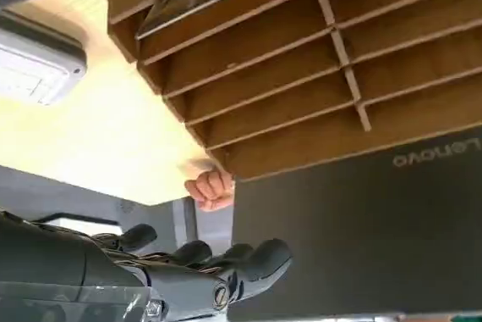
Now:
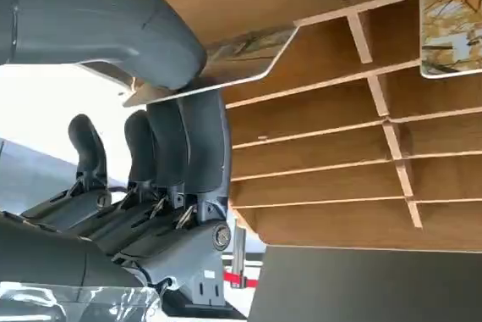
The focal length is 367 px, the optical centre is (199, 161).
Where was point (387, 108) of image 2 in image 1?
[333, 16]
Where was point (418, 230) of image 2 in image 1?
[366, 134]
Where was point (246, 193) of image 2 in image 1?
[216, 131]
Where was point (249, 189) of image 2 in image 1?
[219, 126]
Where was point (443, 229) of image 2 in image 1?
[386, 128]
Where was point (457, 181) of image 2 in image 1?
[392, 79]
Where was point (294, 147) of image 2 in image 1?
[255, 76]
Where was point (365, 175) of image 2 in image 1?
[318, 91]
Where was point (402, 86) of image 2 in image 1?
out of view
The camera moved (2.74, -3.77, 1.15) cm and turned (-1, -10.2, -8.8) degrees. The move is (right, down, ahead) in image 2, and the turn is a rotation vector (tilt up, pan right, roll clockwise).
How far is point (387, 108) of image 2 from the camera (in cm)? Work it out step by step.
In image 1: (333, 16)
Lens distortion: small
With the camera's turn undone = (333, 16) rotated by (1, 10.2, 8.8) degrees = (438, 24)
Disparity in y = 24 - 108 = -84 px
Pixels from centre = 24 - 161 = -137 px
Depth = (focal length * move down - pixels from centre * move ahead) / disparity = (367 * (-3.77) - (-137) * 1.15) / (-84) = (-1383.59 - (-157.55)) / (-84) = -1226.04 / (-84) = 14.6 cm
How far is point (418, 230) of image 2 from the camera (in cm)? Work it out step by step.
In image 1: (366, 134)
Lens distortion: small
With the camera's turn undone = (366, 134) rotated by (1, 10.2, 8.8) degrees = (456, 158)
Disparity in y = 158 - 230 = -72 px
Pixels from centre = 158 - 161 = -3 px
Depth = (focal length * move down - pixels from centre * move ahead) / disparity = (367 * (-3.77) - (-3) * 1.15) / (-72) = (-1383.59 - (-3.45)) / (-72) = -1380.14 / (-72) = 19.2 cm
